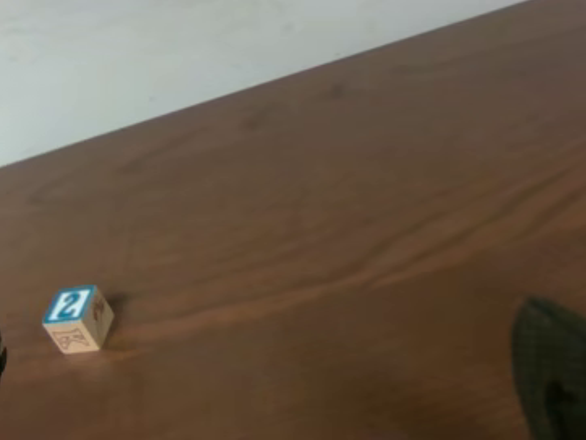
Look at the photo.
The gripper must shift which way to line up with the block at <78, 317>, left or right?
left
How much farther forward along the approach axis is the block at <78, 317> than the fingertips?
18.0 centimetres
